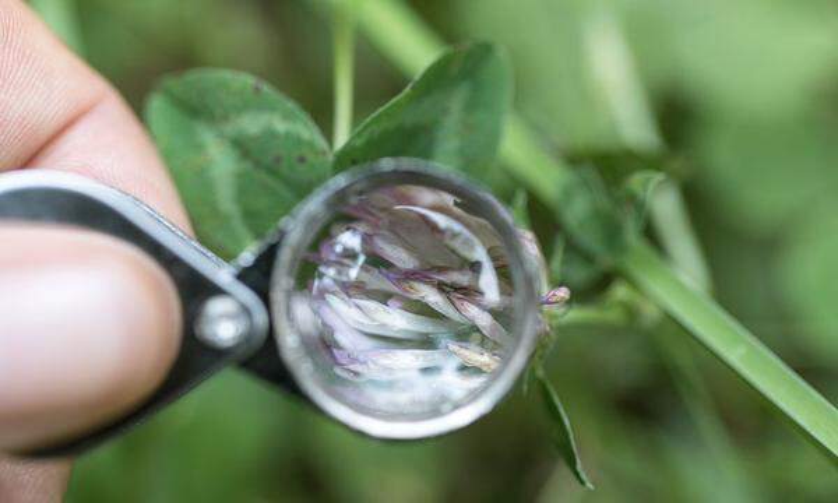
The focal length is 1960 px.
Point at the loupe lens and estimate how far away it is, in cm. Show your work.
Location: (402, 299)
Opposite edges: (358, 171), (447, 428)
Span in pixels = √((447 - 358)² + (428 - 171)²) = 272 px
Physical span ≈ 2.2 cm
Depth = focal length · physical span / span in pixels = 1960 · 2.2 / 272 = 15.9 cm
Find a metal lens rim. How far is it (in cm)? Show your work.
Location: (300, 245)
Opposite edges: (340, 175), (465, 424)
Span in pixels = √((465 - 340)² + (424 - 175)²) = 279 px
Physical span ≈ 2.1 cm
Depth = focal length · physical span / span in pixels = 1960 · 2.1 / 279 = 14.8 cm
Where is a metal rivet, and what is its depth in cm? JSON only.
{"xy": [222, 323], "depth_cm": 15.0}
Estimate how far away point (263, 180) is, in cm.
18.6
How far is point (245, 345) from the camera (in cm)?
15.1
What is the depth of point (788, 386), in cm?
17.7
